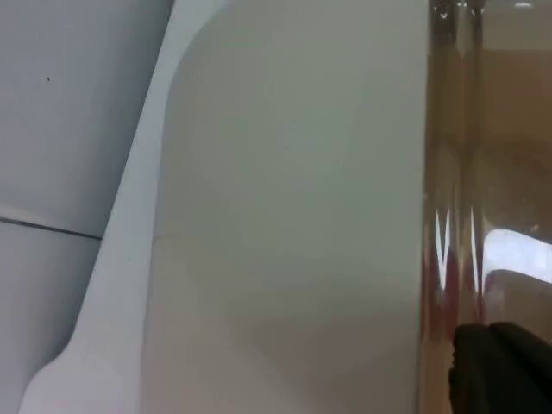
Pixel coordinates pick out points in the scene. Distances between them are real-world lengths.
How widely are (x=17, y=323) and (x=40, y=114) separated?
0.173 m

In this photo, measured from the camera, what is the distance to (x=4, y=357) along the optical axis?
0.434m

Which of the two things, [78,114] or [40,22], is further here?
[78,114]

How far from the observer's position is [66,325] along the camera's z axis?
0.500 metres

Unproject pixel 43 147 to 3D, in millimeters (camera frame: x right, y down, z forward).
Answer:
(-186, -55, 420)

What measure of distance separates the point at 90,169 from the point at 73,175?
0.86 inches

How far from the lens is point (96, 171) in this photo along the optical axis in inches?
19.21

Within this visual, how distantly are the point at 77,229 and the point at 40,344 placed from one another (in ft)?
0.346

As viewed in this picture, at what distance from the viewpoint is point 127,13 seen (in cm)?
47.9

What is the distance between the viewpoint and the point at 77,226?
48.0 cm

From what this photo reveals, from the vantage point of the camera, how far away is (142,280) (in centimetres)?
43.3

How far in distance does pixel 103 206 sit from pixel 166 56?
15.5 centimetres

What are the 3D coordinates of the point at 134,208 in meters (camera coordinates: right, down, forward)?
(-0.122, -0.007, 0.446)

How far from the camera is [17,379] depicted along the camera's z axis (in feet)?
1.486

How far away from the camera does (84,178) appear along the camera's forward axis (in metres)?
0.475

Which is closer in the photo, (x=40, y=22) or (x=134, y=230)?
(x=40, y=22)

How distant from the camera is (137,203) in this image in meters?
0.446

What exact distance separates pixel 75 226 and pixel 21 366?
12.7cm

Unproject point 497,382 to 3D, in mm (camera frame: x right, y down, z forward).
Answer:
(47, 36, 115)

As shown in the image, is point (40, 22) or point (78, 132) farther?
point (78, 132)

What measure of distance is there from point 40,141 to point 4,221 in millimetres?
67
